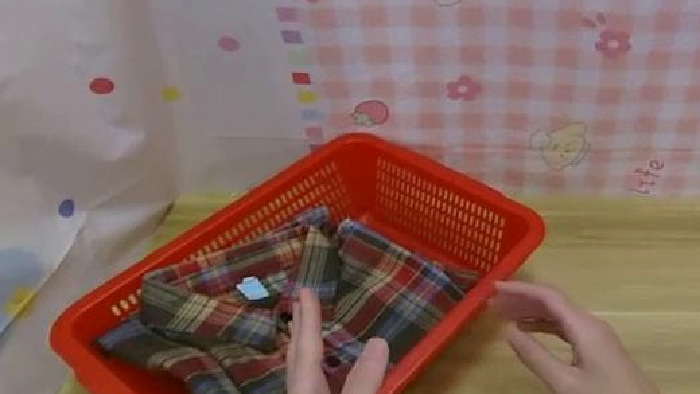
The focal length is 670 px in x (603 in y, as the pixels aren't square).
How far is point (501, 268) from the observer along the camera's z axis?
581 mm

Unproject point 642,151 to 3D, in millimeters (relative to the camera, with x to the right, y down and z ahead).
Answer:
(320, -54, 698)

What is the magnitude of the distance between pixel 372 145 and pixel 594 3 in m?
0.285

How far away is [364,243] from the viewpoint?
68.1 cm

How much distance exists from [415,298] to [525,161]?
228 millimetres

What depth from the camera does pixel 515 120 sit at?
27.69 inches

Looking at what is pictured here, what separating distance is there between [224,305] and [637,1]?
18.71 inches

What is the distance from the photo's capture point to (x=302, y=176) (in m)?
0.725

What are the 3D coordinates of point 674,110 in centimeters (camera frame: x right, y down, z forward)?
(33.6, -9.9, 64.9)

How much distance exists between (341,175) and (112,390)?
314 mm

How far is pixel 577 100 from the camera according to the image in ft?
2.179

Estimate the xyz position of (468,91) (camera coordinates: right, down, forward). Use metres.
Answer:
(0.121, -0.121, 0.688)

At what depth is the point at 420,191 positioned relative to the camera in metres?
0.718

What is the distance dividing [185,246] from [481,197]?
27.4 centimetres

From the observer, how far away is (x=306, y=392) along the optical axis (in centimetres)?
41.8

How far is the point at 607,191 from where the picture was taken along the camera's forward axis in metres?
0.747

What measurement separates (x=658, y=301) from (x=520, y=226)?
188 mm

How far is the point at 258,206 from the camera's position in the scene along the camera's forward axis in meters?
0.698
